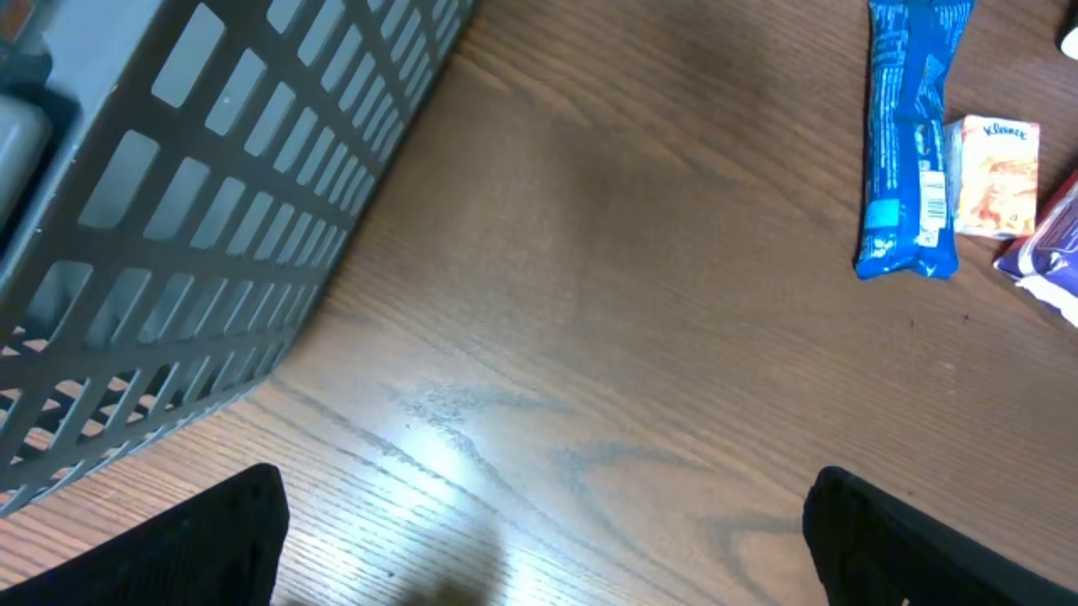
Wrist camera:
Question: Pulling a blind down over this picture from the top, which disappears first: the orange snack packet located at <994, 145> or the blue packet located at <918, 26>?
Answer: the blue packet

Question: Would a small pan to the left move the orange snack packet located at <994, 145> closer to the edge of the picture?
Answer: yes

